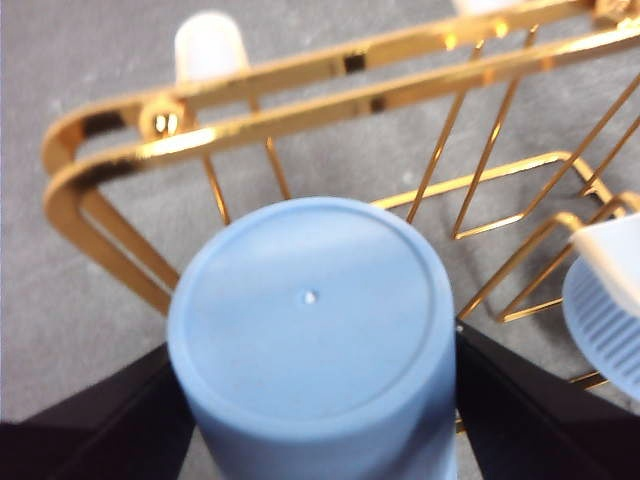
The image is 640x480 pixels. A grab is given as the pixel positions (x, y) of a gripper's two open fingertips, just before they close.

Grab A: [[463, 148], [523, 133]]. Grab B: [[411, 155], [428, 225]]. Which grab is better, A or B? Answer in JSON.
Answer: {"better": "A", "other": "misses"}

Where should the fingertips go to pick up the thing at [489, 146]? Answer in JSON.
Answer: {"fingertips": [[460, 149], [509, 163]]}

